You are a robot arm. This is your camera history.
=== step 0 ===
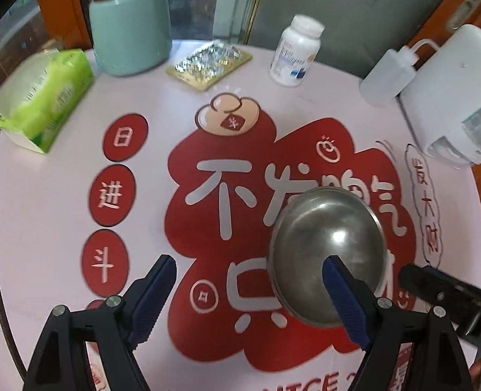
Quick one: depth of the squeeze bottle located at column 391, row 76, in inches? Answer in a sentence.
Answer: The distance from the camera to the squeeze bottle located at column 391, row 76 is 9 in.
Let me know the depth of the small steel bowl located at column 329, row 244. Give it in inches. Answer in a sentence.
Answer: From the viewpoint of this photo, the small steel bowl located at column 329, row 244 is 6 in away.
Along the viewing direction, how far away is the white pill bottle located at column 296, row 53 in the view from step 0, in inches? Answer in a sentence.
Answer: The white pill bottle located at column 296, row 53 in the view from step 0 sits 8 in from the camera.
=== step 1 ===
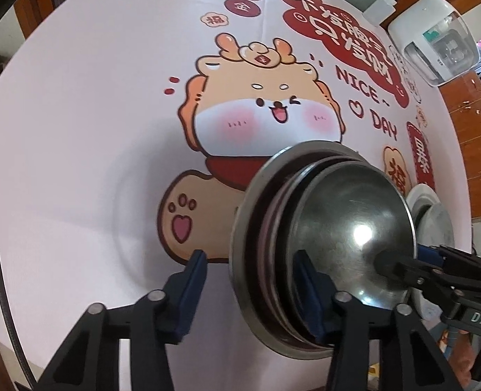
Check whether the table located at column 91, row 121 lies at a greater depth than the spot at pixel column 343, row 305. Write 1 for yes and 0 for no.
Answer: 1
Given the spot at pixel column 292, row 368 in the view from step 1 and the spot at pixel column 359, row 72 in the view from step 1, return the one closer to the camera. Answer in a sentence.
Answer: Between the spot at pixel column 359, row 72 in the view from step 1 and the spot at pixel column 292, row 368 in the view from step 1, the nearer to the camera turns out to be the spot at pixel column 292, row 368 in the view from step 1.
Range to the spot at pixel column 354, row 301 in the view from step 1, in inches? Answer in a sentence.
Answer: The camera depth at the spot at pixel column 354, row 301 in the view from step 1 is 3 in.
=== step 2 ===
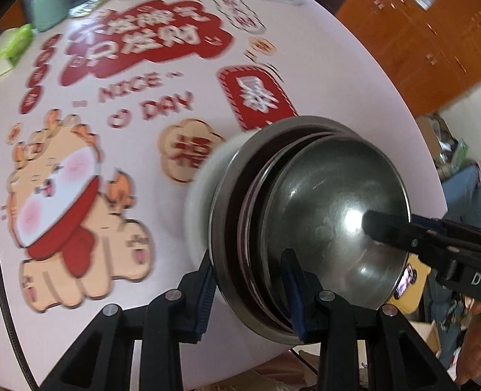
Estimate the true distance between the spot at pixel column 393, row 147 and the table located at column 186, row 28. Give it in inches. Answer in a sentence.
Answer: From the spot at pixel column 393, row 147 to the table located at column 186, row 28 it is 19 in.
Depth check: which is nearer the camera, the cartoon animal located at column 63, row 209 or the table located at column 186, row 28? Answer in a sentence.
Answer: Of the cartoon animal located at column 63, row 209 and the table located at column 186, row 28, the shallower in depth is the cartoon animal.
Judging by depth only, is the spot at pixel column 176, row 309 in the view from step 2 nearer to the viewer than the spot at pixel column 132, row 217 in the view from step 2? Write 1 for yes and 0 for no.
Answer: 1
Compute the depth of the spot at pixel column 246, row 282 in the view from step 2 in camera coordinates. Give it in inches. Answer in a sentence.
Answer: The spot at pixel column 246, row 282 in the view from step 2 appears at a camera distance of 4 in.
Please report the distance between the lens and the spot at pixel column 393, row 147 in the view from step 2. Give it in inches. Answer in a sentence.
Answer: Measured from the camera, the spot at pixel column 393, row 147 in the view from step 2 is 14 in away.
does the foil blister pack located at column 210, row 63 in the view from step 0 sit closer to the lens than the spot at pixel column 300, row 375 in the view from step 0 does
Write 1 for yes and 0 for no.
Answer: 0
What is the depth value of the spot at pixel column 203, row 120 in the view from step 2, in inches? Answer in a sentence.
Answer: Looking through the camera, the spot at pixel column 203, row 120 in the view from step 2 is about 10 in away.
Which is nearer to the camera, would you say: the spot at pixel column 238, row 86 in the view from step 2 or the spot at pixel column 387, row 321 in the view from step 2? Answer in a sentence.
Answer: In the comparison between the spot at pixel column 238, row 86 in the view from step 2 and the spot at pixel column 387, row 321 in the view from step 2, the closer to the camera is the spot at pixel column 387, row 321 in the view from step 2.
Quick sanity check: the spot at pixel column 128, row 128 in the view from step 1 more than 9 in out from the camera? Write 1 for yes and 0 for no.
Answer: 0
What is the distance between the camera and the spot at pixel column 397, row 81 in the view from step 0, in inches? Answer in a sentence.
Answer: The camera is separated from the spot at pixel column 397, row 81 in the view from step 0 by 9 in.
